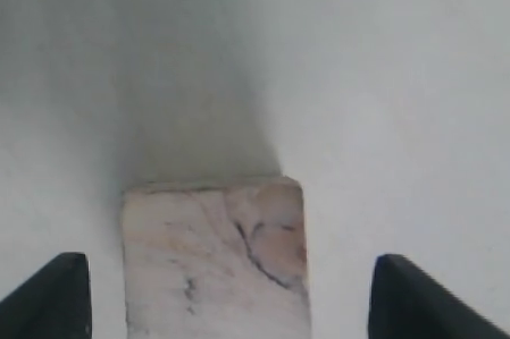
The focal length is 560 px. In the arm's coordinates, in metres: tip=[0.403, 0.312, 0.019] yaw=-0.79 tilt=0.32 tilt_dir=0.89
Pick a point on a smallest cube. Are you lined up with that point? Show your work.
Smallest cube: at (216, 273)
Where the gripper would land: (226, 286)
Gap right in the image ~ -0.001 m
Gap up in the image ~ 0.003 m
Image right, in the arm's axes = (cos(yaw), sin(yaw)) = (cos(-0.79), sin(-0.79)) = (0.704, -0.710)
Image up, in the arm's axes = (-sin(yaw), cos(yaw)) = (0.710, 0.704)
Move = gap right * image right + gap up * image up = -0.001 * (0.704, -0.710) + 0.003 * (0.710, 0.704) = (0.001, 0.003) m
New position = tip + move = (0.403, 0.312) + (0.001, 0.003) = (0.404, 0.315) m
Distance to move = sqrt(0.001**2 + 0.003**2) = 0.003 m
Lined up (within 0.02 m)? 0.003 < 0.02, so yes
